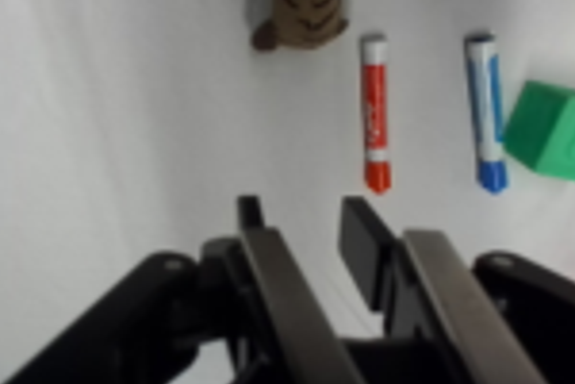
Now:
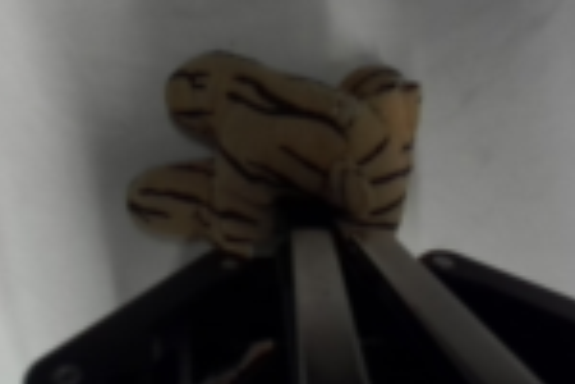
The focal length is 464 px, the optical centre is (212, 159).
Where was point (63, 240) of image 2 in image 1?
out of view
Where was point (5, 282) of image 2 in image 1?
out of view
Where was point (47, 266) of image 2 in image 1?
out of view
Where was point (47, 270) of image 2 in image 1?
out of view
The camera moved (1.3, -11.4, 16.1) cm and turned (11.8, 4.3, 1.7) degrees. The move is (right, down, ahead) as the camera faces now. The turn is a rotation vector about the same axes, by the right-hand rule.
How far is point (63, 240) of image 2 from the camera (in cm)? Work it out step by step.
Same point in image 1: out of view, so can't triangulate
Depth ≈ 19.4 cm
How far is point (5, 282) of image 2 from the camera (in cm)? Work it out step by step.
Same point in image 1: out of view, so can't triangulate
Depth ≈ 19.7 cm
